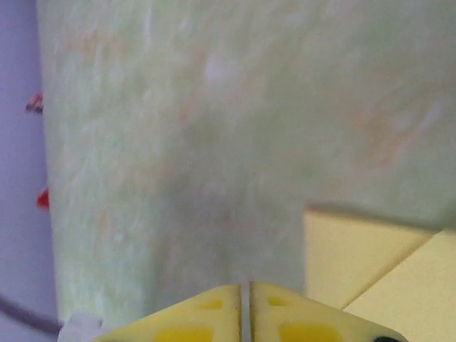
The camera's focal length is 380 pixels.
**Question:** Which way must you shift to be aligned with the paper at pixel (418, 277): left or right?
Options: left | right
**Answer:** right

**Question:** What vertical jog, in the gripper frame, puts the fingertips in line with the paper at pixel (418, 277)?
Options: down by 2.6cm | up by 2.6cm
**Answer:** down by 2.6cm

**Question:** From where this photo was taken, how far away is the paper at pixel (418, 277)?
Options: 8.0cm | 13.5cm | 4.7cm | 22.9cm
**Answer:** 13.5cm

